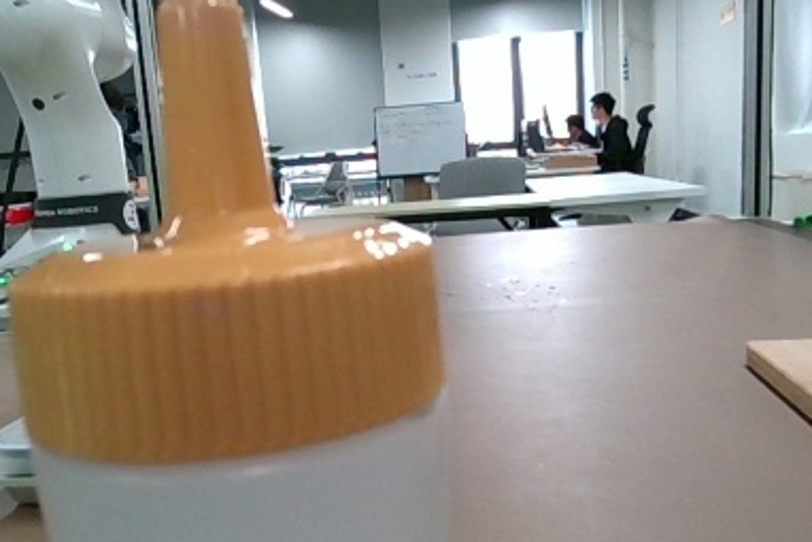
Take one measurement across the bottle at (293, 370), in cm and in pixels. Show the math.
Real size ≈ 4.7 cm
Edges: (22, 391), (440, 359)
Apparent size = √((440 − 22)² + (391 − 359)²) = 419 px
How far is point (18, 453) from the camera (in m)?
0.426
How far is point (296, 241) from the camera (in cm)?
8.7
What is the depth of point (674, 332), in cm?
71.9
